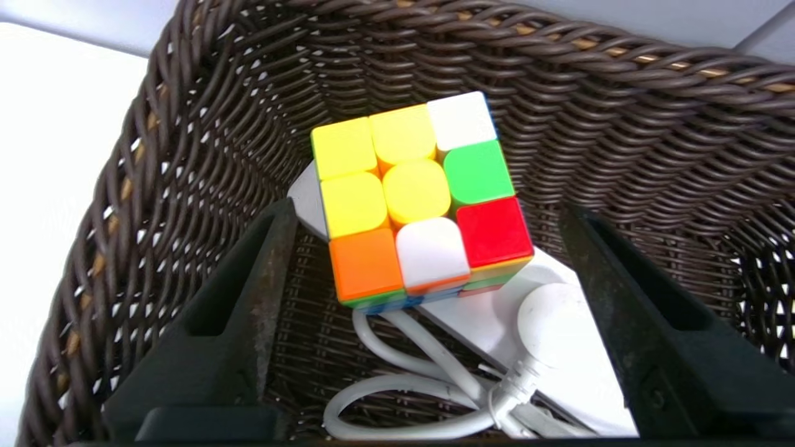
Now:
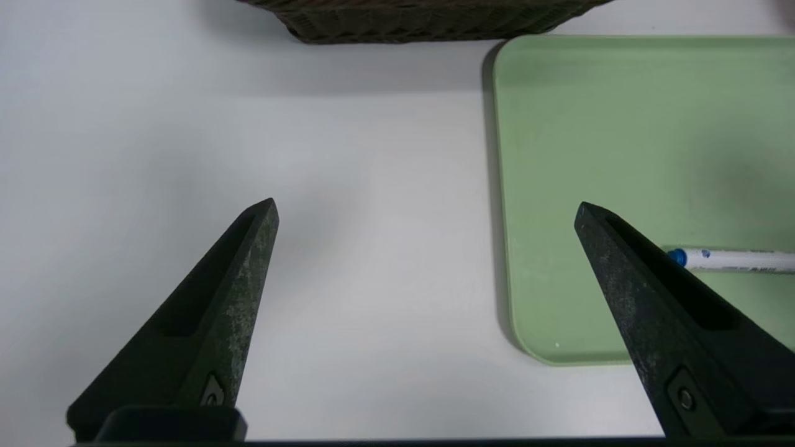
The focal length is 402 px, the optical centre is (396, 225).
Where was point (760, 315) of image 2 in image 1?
out of view
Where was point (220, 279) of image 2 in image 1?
on the gripper
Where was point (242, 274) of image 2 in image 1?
on the gripper
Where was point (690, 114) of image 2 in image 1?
out of view
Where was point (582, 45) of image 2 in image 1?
out of view
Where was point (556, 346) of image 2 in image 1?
out of view
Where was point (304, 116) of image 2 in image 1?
out of view
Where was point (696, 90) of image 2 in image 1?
out of view
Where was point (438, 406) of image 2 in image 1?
out of view
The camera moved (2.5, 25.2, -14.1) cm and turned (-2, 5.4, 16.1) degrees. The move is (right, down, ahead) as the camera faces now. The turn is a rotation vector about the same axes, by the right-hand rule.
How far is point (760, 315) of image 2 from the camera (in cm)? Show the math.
Same point in image 1: out of view, so can't triangulate
Depth by eye ≈ 30.6 cm
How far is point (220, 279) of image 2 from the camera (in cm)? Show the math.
Same point in image 1: it moves with the camera, so can't triangulate
Depth by eye ≈ 8.9 cm
